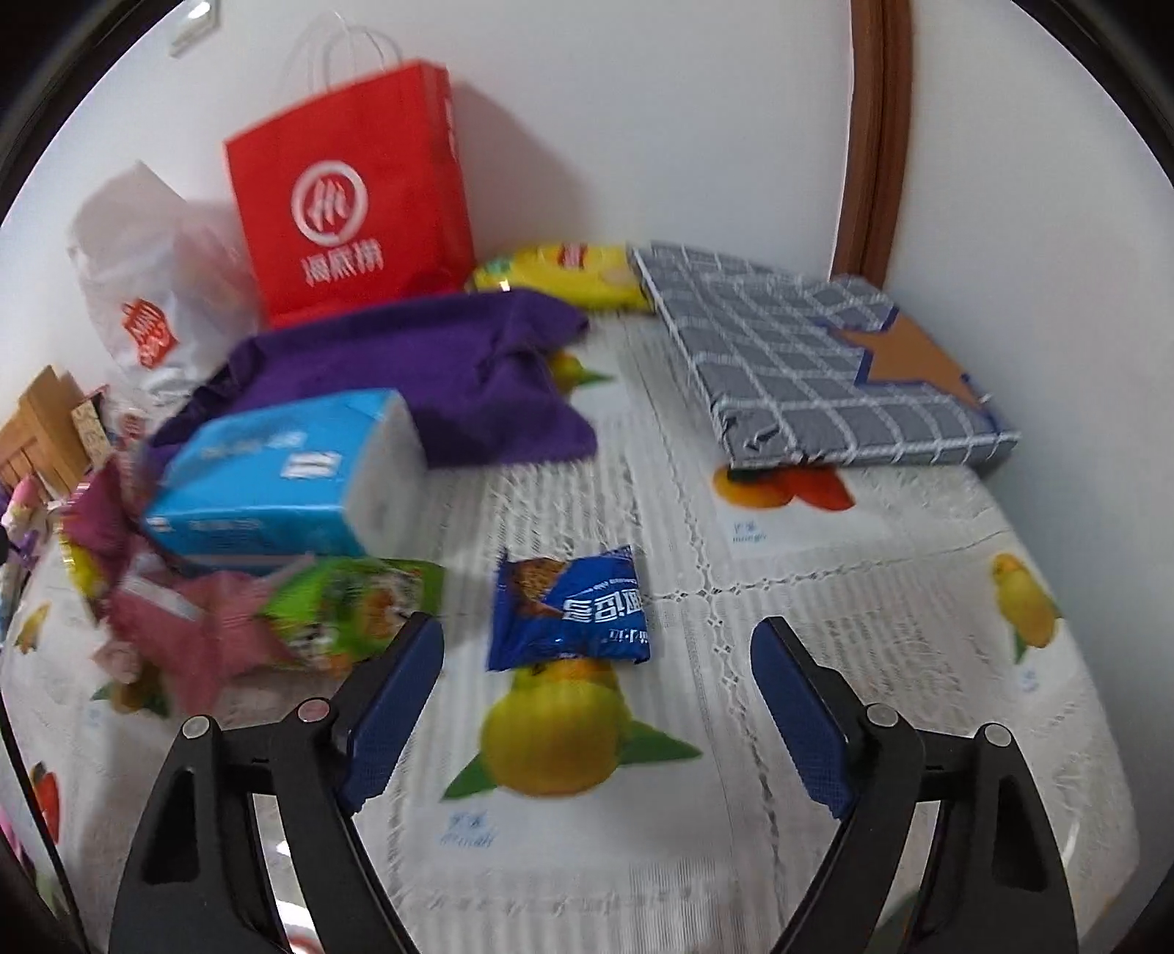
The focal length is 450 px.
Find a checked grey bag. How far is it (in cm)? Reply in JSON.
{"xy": [805, 369], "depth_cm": 28.4}
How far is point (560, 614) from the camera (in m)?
0.17
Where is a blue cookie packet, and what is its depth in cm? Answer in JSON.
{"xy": [552, 607], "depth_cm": 16.7}
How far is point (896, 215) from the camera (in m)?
0.36
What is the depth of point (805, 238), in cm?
45.1
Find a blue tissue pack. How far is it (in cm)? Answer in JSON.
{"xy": [320, 475], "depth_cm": 16.4}
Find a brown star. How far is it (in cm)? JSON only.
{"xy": [902, 356], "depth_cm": 30.6}
